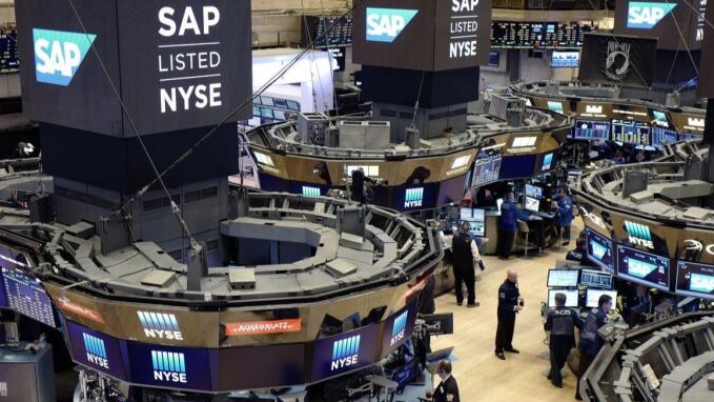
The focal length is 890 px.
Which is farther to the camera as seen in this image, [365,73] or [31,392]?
[365,73]

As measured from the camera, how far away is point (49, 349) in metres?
12.6

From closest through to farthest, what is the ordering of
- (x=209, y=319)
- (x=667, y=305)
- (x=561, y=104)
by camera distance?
(x=209, y=319) < (x=667, y=305) < (x=561, y=104)

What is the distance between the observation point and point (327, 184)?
1747 centimetres

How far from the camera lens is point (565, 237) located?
21970mm

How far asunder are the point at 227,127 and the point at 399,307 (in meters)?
3.62

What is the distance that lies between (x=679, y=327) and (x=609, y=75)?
2048cm

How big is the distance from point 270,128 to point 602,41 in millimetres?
12560

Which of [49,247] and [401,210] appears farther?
[401,210]

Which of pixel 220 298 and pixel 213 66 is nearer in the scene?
pixel 220 298

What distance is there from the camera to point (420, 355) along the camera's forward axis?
11.4 metres

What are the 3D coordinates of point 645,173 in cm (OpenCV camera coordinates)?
(473, -46, 1437)

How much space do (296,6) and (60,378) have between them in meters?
19.4

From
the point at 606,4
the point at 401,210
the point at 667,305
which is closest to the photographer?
the point at 667,305

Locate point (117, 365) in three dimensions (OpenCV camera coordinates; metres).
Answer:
(-2.58, 1.78, 9.61)

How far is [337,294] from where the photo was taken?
936cm

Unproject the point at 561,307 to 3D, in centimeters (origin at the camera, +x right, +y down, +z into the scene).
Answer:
(320, 167, 1374)

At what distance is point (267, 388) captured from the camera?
956 cm

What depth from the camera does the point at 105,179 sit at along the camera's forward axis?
11262mm

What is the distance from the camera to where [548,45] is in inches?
1349

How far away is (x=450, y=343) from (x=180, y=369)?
6834 millimetres

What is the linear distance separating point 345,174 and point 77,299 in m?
8.41

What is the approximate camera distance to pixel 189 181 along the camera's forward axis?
1167 centimetres
